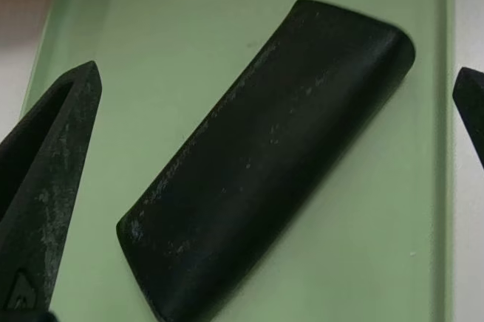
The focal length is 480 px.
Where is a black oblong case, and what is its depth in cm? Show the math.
Position in the image: (213, 211)
Edge pixels: (144, 295), (369, 17)
Apparent size = √((369 − 144)² + (295 − 17)²) = 358 px
Actual size ≈ 17.4 cm
Depth = focal length × actual size ÷ apparent size = 480 × 17.4 ÷ 358 = 23.3 cm
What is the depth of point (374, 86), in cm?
23.1
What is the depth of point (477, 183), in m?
0.234
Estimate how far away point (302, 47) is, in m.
0.245
